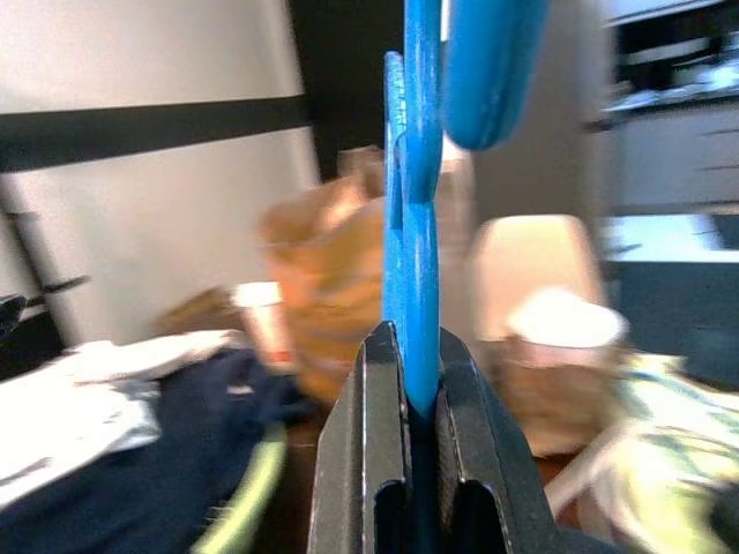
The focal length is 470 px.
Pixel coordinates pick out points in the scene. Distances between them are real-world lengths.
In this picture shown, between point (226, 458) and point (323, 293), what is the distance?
0.501ft

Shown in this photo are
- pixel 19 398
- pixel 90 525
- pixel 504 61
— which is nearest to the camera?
pixel 504 61

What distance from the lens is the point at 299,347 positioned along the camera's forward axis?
1.332ft

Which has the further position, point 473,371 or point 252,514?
point 252,514

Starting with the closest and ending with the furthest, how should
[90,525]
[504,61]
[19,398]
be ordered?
1. [504,61]
2. [90,525]
3. [19,398]

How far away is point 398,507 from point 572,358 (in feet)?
1.239

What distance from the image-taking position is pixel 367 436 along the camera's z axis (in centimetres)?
6.9

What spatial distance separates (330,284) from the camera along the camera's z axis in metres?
0.344

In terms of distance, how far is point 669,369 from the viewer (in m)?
0.497

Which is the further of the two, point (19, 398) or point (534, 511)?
point (19, 398)

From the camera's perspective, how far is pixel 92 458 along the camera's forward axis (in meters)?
0.342

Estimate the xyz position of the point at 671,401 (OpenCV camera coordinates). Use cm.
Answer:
(28.5, 11.9, 43.8)

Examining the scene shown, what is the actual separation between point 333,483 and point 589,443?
41.1 centimetres

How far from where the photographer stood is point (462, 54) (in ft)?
0.198

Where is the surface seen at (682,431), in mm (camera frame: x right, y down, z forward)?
(272, 136, 402)

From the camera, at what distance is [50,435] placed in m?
0.353

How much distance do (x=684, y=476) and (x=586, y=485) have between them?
0.073 meters

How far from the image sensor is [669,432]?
1.335 ft

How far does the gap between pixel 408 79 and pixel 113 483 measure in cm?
36.1

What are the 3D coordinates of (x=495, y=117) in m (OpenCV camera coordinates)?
(0.018, -0.022, 0.064)

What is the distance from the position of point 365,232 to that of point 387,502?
0.912 ft

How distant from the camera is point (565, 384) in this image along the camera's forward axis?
398 millimetres

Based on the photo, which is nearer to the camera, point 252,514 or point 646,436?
point 252,514
